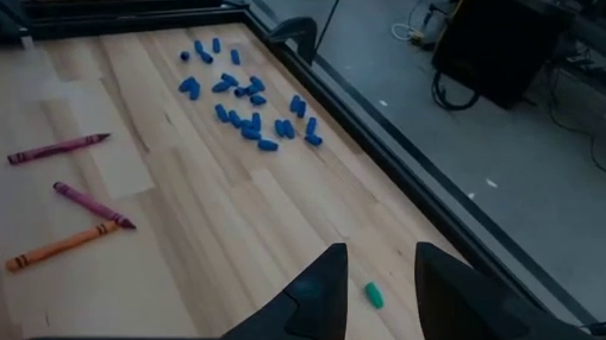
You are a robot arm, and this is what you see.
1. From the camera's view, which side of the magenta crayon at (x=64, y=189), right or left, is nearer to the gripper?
right
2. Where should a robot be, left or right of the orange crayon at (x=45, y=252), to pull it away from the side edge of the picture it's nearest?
right
